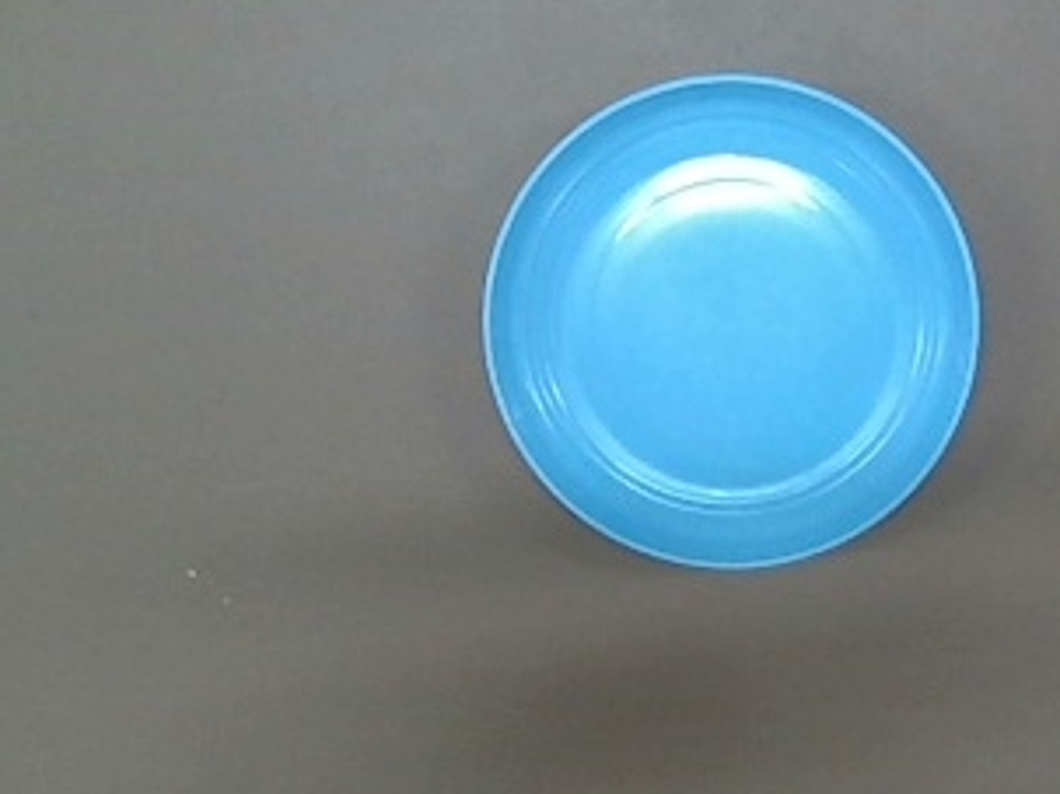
1. Looking at the blue plate at (732, 281), how wide is it? Reply in plain English.
The breadth of the blue plate at (732, 281) is about 19.6 centimetres.
2. How far off is the blue plate at (732, 281) from whoever took this picture? Reply in plain English.
Relative to the camera, the blue plate at (732, 281) sits at a depth of 55.7 centimetres.
